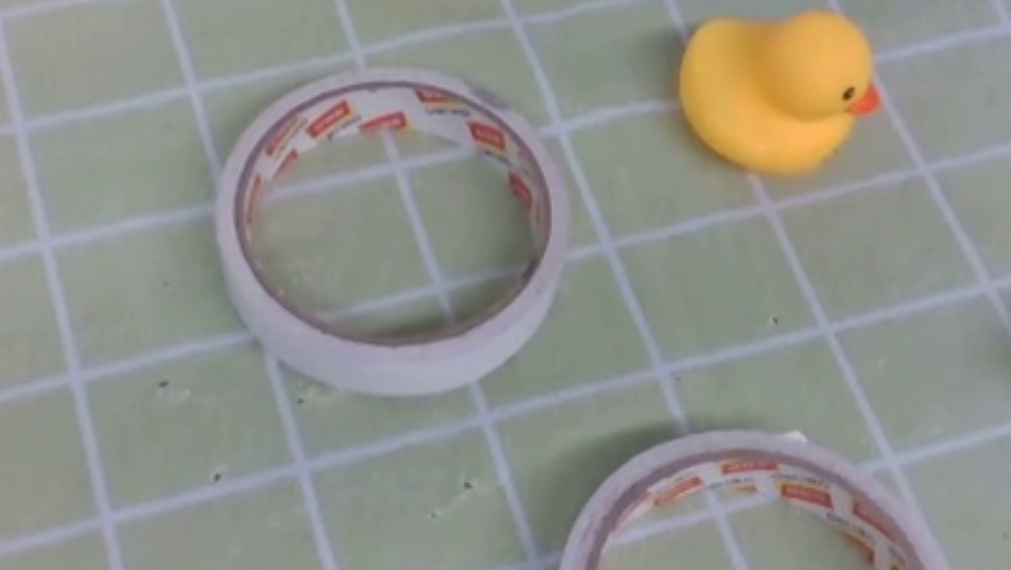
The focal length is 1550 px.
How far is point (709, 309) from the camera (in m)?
0.46
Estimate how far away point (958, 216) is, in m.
0.48
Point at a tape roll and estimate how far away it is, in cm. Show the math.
Position in the image: (391, 98)
Edge pixels: (216, 233), (568, 233)
Span in the image = 568 - 216 = 352 px
Real span ~ 10.0 cm
Depth = focal length * real span / span in the image = 1550 * 10.0 / 352 = 44.0 cm
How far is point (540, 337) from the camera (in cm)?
45.0
